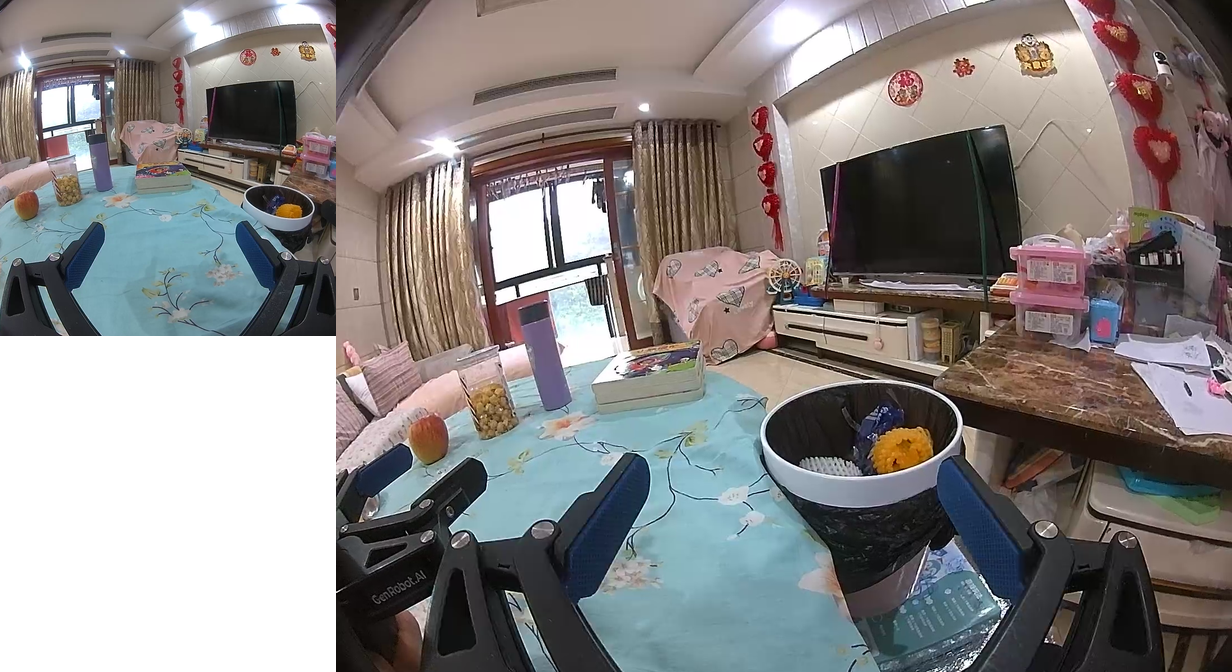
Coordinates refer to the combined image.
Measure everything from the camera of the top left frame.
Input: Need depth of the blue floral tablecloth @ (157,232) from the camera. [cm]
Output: 28.8
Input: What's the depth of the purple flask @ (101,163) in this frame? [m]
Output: 0.482
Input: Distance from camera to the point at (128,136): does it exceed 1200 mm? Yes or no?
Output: Yes.
